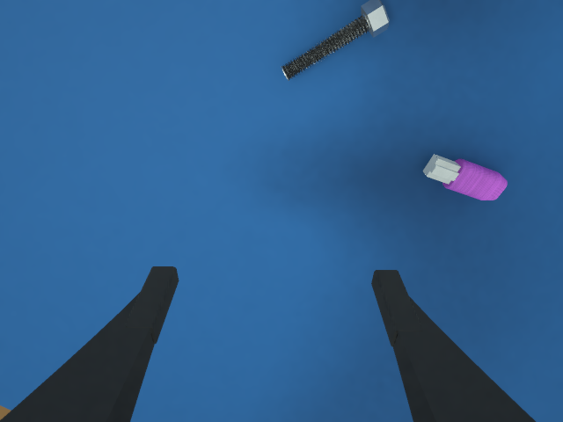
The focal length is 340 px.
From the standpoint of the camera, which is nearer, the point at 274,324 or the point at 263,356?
the point at 274,324

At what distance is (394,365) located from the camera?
0.304 m

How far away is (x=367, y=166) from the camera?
0.641 ft

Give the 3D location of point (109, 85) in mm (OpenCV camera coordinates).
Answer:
(-87, -63, 169)

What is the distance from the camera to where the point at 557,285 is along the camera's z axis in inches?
9.86

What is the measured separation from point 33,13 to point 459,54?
0.654 ft

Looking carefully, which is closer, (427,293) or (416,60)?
(416,60)

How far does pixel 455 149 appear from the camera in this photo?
0.190 m

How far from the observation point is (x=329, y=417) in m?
0.354

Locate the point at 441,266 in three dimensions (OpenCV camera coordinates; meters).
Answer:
(0.114, 0.040, 0.239)

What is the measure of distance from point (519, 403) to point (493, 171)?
0.964 feet

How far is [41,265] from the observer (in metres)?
0.234

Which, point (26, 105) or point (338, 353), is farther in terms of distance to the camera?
point (338, 353)

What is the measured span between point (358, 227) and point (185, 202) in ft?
0.366

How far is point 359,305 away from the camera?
260mm

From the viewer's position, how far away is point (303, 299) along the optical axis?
0.840ft

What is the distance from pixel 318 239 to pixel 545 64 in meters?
0.152
